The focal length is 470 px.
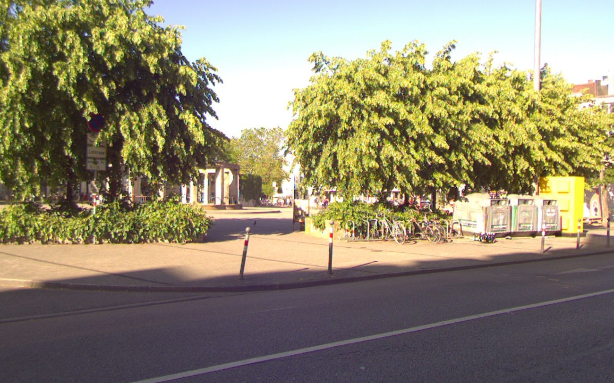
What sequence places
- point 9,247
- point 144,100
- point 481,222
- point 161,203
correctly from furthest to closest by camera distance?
point 481,222
point 161,203
point 144,100
point 9,247

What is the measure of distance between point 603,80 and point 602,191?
47.4 meters

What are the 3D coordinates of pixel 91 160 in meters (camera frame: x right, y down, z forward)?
(-6.18, -0.85, 12.87)

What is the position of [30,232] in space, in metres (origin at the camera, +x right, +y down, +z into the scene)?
(-7.75, 1.11, 12.41)

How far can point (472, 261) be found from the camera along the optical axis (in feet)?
38.8

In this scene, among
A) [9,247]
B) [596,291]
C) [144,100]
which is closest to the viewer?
[596,291]

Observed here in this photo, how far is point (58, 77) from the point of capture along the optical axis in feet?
36.6

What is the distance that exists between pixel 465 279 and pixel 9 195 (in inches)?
476

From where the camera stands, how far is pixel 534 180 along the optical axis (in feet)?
70.9

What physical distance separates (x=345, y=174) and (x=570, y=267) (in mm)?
8870

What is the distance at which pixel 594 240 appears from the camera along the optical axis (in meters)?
17.3

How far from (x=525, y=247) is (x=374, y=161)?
5.15m

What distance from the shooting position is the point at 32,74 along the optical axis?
11.5 meters

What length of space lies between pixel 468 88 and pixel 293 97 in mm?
6510

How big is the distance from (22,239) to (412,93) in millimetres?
13124

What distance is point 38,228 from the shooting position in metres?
12.5

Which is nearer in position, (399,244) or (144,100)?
(144,100)

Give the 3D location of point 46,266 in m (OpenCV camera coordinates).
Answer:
(-5.14, 1.42, 8.78)

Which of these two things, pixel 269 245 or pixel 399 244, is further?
pixel 399 244

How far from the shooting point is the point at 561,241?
1679cm

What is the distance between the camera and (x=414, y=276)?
950 centimetres

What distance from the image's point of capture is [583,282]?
28.9ft

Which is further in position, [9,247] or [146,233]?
[146,233]
